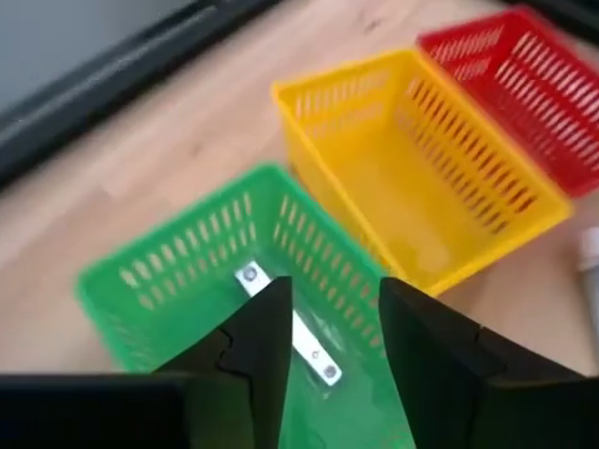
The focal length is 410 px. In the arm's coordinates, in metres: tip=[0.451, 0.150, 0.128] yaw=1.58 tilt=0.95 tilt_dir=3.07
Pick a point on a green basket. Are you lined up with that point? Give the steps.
Green basket: at (161, 292)
Spot straight below the gripper: (296, 397)
Offset right in the image: about -0.075 m
Offset up in the image: about 0.048 m
Image right, in the arm's axes = (cos(yaw), sin(yaw)) = (cos(1.58), sin(1.58)) = (-0.009, 1.000)
Image up, in the arm's axes = (-sin(yaw), cos(yaw)) = (-1.000, -0.009)
Move = offset right * image right + offset up * image up = -0.075 * (-0.009, 1.000) + 0.048 * (-1.000, -0.009) = (-0.047, -0.075) m
Target = tip + move = (0.451, 0.150) + (-0.047, -0.075) = (0.404, 0.075) m
Distance to move = sqrt((-0.047)^2 + (-0.075)^2) = 0.089 m
Lined up (within 0.02 m)? 0.089 >= 0.02, so no
